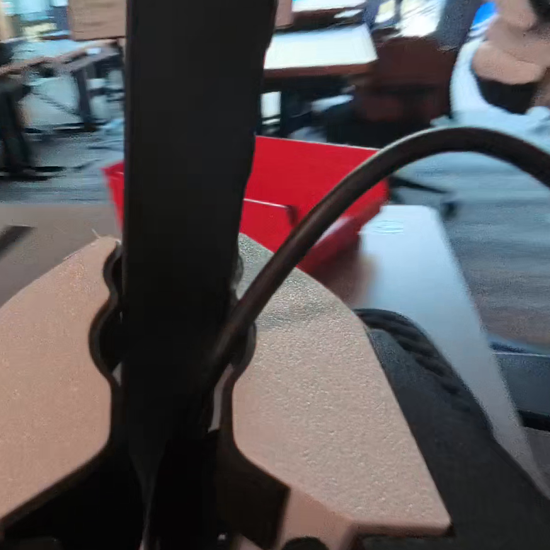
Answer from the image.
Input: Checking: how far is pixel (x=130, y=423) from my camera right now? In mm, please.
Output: approximately 107 mm
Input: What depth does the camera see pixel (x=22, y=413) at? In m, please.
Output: approximately 0.071 m
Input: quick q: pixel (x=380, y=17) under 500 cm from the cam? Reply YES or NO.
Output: YES
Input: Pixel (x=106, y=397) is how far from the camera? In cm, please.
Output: approximately 7.6 cm
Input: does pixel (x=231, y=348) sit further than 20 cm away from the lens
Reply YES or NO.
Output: NO
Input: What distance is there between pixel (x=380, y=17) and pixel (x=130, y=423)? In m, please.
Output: approximately 3.713 m
